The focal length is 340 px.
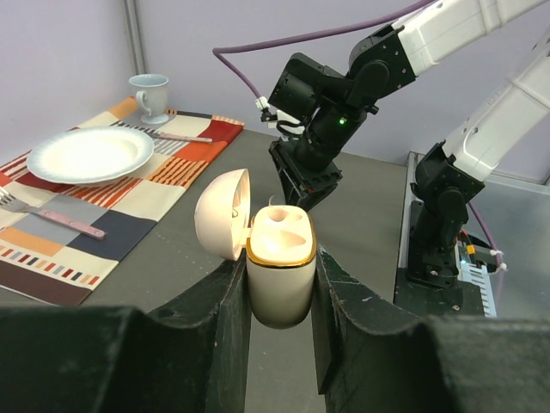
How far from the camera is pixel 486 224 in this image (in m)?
0.588

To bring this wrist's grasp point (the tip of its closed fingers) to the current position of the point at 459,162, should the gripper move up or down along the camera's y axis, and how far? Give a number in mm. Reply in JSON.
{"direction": "up", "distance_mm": 75}

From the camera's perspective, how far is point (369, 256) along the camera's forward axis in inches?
19.88

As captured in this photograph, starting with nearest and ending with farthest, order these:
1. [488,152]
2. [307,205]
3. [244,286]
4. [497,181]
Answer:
[244,286] < [488,152] < [307,205] < [497,181]

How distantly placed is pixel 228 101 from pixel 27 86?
416 mm

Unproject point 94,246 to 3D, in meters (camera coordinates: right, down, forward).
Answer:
(-0.263, 0.056, 0.473)

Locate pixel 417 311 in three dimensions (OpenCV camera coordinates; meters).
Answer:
(0.177, 0.135, 0.429)

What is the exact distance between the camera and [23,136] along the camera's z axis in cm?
65.6

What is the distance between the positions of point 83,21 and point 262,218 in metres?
0.823

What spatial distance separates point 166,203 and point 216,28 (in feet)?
1.497

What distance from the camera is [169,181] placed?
61.0cm

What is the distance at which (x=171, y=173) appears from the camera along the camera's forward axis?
0.634 metres

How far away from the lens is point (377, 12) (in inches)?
25.30

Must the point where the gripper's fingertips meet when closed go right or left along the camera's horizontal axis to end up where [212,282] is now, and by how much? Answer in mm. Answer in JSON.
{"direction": "left", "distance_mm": 21}

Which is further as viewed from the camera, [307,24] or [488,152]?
[307,24]

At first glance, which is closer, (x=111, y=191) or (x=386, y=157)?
(x=111, y=191)

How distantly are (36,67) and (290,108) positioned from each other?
559 millimetres

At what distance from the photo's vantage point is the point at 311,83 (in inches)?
15.71

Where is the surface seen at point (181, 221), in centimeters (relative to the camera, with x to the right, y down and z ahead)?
(-15.5, 2.3, 53.2)

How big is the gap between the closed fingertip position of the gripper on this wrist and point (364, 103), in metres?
0.294

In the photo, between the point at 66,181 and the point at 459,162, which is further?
the point at 66,181

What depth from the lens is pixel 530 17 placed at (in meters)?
0.581

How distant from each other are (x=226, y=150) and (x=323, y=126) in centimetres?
34.8

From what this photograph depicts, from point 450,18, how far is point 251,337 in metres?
0.402

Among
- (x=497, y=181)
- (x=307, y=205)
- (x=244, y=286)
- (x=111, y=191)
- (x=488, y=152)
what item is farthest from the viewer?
(x=497, y=181)

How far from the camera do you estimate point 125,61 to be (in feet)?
2.798

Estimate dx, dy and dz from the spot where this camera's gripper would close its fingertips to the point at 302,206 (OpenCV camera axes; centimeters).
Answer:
(3.3, -1.9, 36.2)
